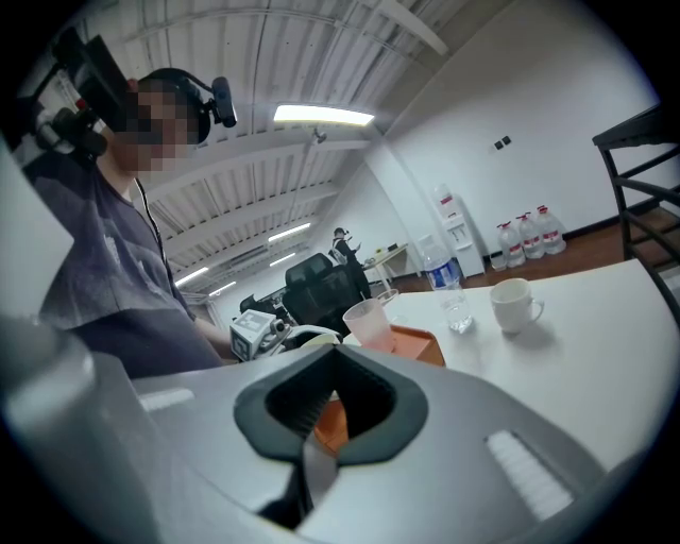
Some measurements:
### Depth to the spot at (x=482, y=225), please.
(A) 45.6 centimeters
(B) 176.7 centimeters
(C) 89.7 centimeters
(B) 176.7 centimeters

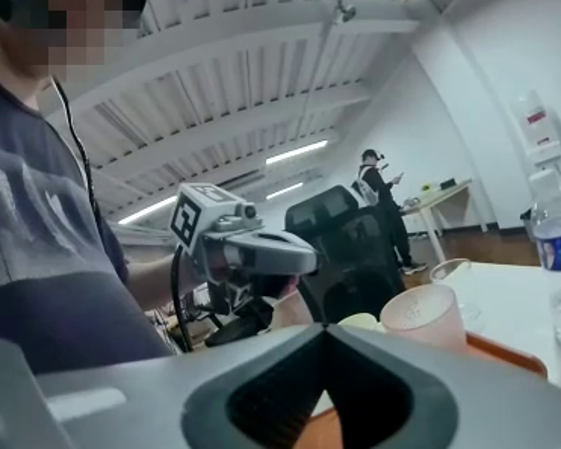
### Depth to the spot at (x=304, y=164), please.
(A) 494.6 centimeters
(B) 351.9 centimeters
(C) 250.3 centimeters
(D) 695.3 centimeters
(A) 494.6 centimeters

